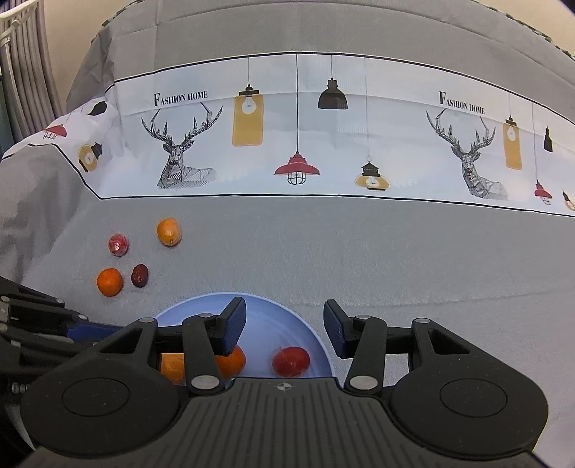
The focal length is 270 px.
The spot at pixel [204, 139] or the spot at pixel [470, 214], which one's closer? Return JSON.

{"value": "spot at pixel [470, 214]"}

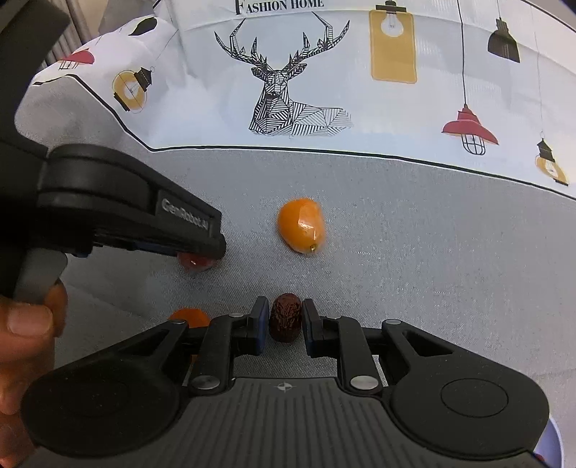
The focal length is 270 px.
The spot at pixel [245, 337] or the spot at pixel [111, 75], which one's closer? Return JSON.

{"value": "spot at pixel [245, 337]"}

